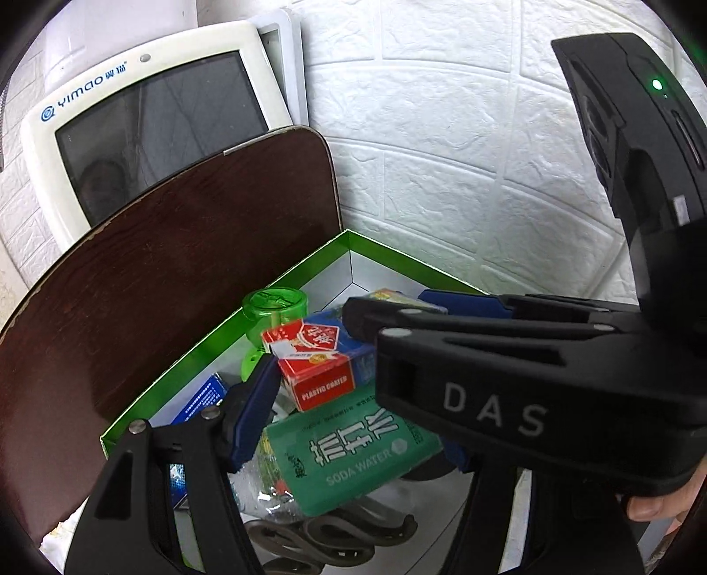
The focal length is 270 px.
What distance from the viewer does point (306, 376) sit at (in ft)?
0.336

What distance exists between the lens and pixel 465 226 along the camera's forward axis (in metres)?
0.204

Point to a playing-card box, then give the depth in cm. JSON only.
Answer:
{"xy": [318, 367], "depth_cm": 10.6}

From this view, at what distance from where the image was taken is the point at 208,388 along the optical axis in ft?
0.572

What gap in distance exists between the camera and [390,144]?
0.199m

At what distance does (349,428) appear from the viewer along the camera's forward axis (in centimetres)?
11.4

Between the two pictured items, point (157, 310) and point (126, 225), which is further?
point (157, 310)

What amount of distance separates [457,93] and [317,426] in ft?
0.710

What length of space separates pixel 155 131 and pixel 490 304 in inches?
9.27

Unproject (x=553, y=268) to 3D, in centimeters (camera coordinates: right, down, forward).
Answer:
(15.4, -1.6, 17.0)

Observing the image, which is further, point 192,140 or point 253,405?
point 192,140

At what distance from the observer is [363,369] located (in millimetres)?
117

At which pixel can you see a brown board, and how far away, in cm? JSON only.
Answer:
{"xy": [177, 288], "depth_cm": 14.9}

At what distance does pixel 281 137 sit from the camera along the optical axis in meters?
0.164

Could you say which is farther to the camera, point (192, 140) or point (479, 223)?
point (479, 223)

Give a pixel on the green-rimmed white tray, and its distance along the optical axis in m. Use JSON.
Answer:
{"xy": [309, 266], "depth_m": 0.220}

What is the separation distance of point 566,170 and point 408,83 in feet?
0.410

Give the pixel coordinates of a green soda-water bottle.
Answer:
(354,456)

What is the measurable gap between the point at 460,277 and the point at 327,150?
0.537 ft

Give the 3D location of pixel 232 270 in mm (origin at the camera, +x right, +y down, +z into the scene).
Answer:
(-88, -14, 181)

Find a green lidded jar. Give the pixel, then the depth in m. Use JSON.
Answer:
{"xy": [274, 310], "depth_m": 0.167}

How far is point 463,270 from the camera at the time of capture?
232mm
